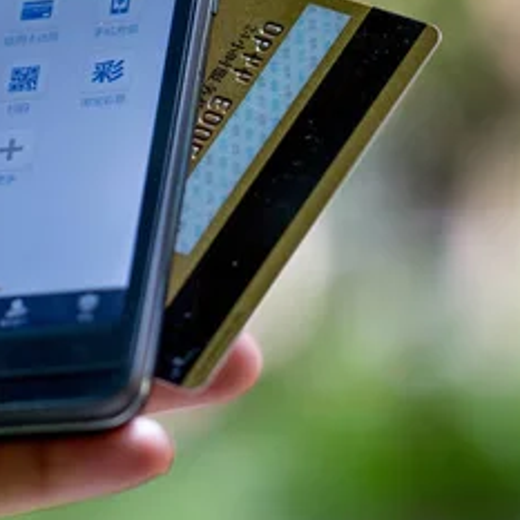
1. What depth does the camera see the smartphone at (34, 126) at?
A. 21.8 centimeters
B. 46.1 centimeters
B
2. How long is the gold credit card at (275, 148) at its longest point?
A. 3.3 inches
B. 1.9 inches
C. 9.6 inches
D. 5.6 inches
A
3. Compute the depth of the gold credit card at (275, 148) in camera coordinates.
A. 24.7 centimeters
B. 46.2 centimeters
B
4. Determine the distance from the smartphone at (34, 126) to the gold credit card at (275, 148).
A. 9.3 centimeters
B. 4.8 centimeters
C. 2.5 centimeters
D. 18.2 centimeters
B
